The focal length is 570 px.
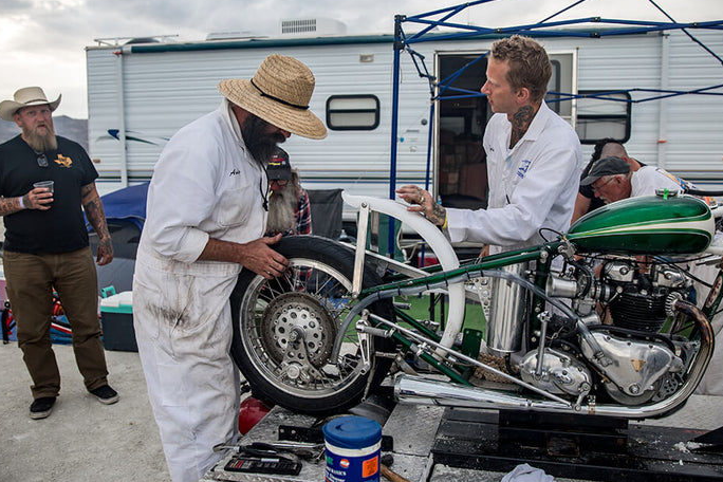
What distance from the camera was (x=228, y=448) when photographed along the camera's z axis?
7.90ft

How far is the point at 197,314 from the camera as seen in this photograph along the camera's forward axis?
2.42 meters

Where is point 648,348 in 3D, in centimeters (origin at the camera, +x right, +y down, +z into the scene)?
(107, 40, 212)

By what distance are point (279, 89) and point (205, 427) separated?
4.87ft

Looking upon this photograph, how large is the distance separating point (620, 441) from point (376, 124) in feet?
18.3

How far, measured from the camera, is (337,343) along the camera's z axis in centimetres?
243

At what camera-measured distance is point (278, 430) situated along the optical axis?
2464 millimetres

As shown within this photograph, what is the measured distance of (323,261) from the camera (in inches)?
97.7

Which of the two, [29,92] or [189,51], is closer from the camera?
[29,92]

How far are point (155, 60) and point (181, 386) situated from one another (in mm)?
6442

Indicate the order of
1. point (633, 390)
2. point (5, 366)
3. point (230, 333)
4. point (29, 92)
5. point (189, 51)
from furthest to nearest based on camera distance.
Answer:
point (189, 51)
point (5, 366)
point (29, 92)
point (230, 333)
point (633, 390)

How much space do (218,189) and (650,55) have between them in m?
6.08

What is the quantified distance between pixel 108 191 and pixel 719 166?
796cm

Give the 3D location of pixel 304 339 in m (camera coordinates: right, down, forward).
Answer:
(-0.25, 0.43, 2.52)

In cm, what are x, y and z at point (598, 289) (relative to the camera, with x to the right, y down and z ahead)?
(93, 19, 222)

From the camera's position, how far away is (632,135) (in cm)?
671

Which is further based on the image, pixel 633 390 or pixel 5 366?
pixel 5 366

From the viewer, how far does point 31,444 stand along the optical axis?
3432mm

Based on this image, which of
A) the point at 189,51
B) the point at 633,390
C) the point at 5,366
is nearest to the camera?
the point at 633,390

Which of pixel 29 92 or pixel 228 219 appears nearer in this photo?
pixel 228 219

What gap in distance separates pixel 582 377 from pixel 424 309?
3773 mm

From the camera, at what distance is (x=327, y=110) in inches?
293

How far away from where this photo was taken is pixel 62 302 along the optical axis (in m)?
4.04
